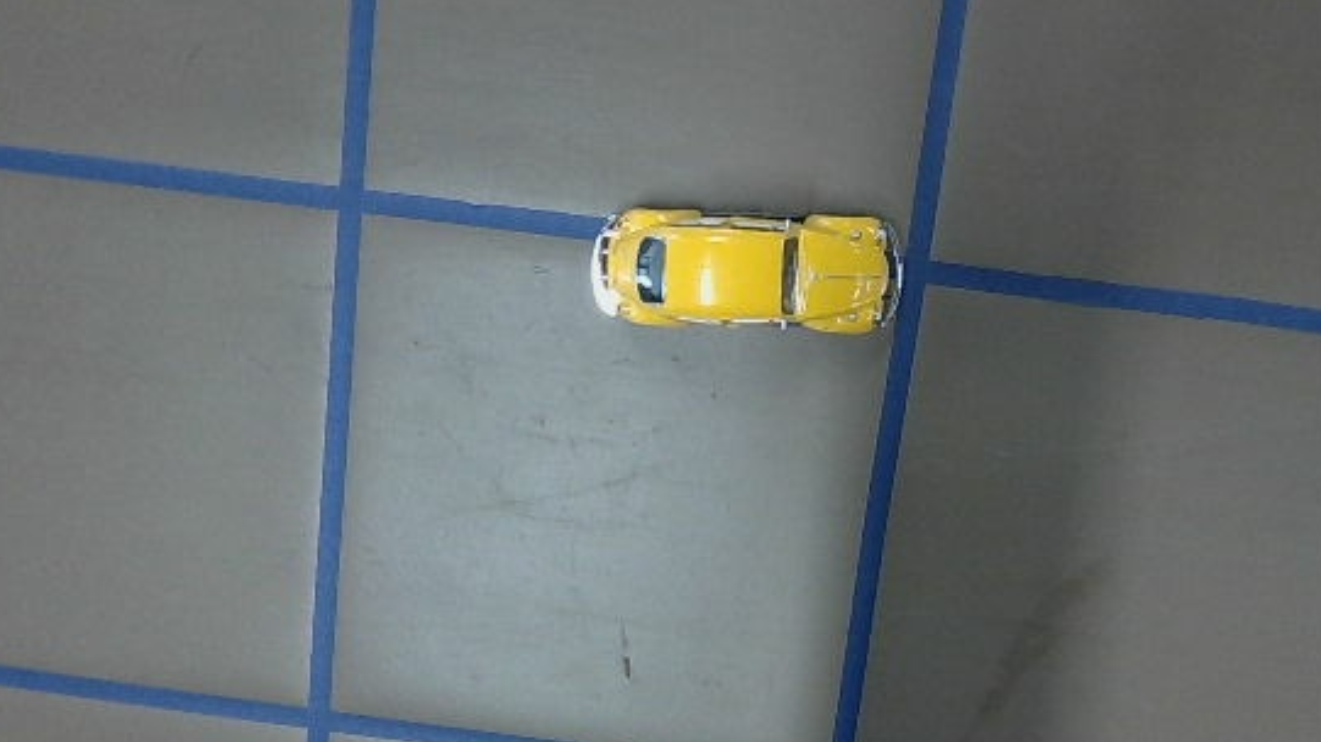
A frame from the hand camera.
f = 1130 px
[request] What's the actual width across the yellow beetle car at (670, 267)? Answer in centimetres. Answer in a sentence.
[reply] The width across the yellow beetle car at (670, 267) works out to 4.3 cm.
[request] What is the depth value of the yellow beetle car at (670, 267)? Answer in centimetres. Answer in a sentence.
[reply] Measured from the camera, the yellow beetle car at (670, 267) is 43.8 cm away.
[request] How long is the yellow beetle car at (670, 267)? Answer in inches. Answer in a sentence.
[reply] At full length, the yellow beetle car at (670, 267) measures close to 5.0 in.
